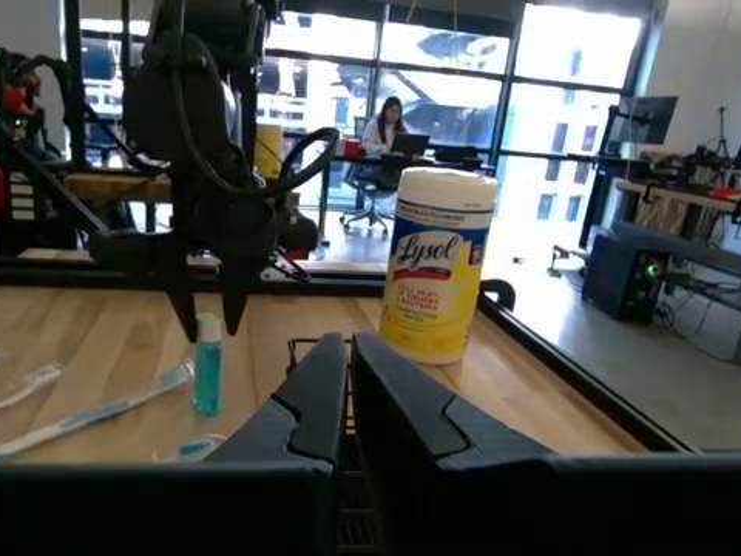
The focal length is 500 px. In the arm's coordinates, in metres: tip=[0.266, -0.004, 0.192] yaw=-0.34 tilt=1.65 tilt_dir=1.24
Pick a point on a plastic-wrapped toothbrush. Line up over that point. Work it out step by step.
Plastic-wrapped toothbrush: at (176, 377)
Where the gripper would land: below the image
Error right in the image ≈ -0.129 m
Error up in the image ≈ 0.338 m
Image right, in the arm's axes = (cos(yaw), sin(yaw)) = (cos(-0.34), sin(-0.34)) = (0.943, -0.333)
Image up, in the arm's axes = (-sin(yaw), cos(yaw)) = (0.333, 0.943)
Move = error right × image right + error up × image up = -0.129 × (0.943, -0.333) + 0.338 × (0.333, 0.943) = (-0.009, 0.362) m
New position = tip + move = (0.266, -0.004) + (-0.009, 0.362) = (0.257, 0.358) m
Distance to move = √((-0.009)² + 0.362²) = 0.362 m
Lined up already (within 0.02 m)? 0.362 ≥ 0.02, so no
